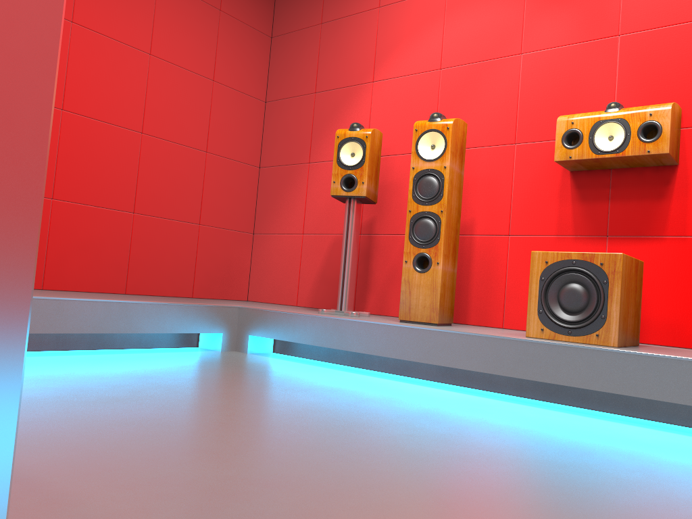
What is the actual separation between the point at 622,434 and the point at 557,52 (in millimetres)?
2090

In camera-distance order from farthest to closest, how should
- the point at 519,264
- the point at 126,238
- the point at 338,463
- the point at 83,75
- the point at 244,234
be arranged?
1. the point at 244,234
2. the point at 126,238
3. the point at 83,75
4. the point at 519,264
5. the point at 338,463

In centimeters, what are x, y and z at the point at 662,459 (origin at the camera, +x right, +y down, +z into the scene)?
(84, 53, 160)

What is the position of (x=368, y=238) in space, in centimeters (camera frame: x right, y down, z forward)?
(14, -13, 380)

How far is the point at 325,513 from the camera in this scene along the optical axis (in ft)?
3.31

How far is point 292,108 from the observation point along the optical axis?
4.34 m

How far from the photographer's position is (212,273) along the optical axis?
4.17 metres

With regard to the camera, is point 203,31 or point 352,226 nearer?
point 352,226

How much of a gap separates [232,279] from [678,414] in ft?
9.80

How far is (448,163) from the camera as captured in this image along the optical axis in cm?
288

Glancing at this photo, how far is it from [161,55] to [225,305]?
5.65 feet

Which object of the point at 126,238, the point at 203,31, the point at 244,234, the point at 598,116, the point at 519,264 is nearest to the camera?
the point at 598,116

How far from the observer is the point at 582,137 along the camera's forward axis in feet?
9.17

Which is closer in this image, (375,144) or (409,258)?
(409,258)

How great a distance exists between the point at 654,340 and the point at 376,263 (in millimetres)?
1621

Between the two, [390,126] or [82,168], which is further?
[390,126]

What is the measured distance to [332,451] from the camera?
140cm

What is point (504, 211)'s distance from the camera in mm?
3249

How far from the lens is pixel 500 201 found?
10.7ft

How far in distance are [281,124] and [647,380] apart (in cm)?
312

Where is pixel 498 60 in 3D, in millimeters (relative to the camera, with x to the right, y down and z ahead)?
(854, -1115, 3357)

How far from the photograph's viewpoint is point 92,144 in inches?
136

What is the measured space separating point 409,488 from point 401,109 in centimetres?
292
